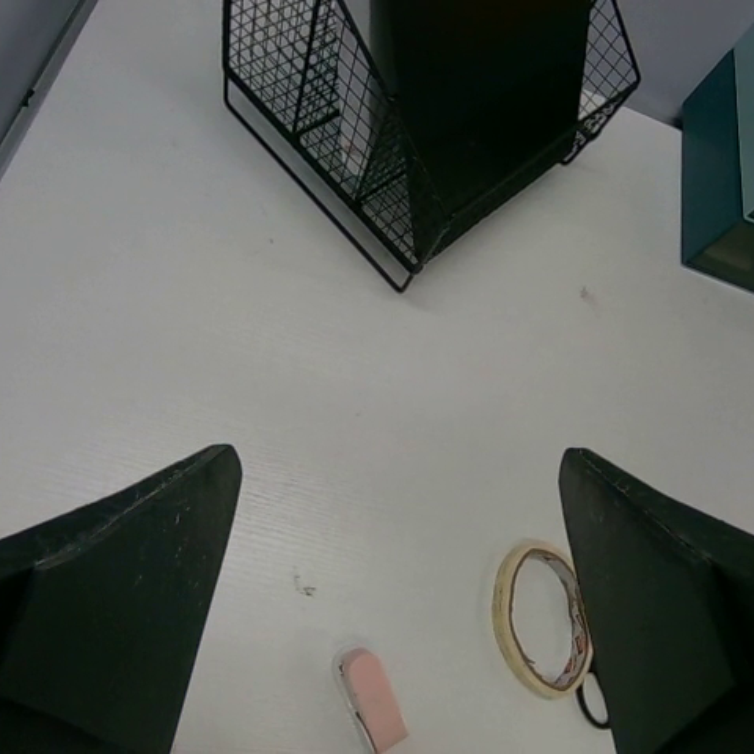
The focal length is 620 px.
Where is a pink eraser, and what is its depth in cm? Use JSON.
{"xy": [369, 698], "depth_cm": 37.3}
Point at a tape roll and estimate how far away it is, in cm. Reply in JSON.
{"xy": [539, 636], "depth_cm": 45.1}
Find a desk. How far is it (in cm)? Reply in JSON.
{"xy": [164, 314], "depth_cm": 44.6}
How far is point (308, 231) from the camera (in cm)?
50.4
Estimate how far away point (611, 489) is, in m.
0.112
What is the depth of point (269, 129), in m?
0.520
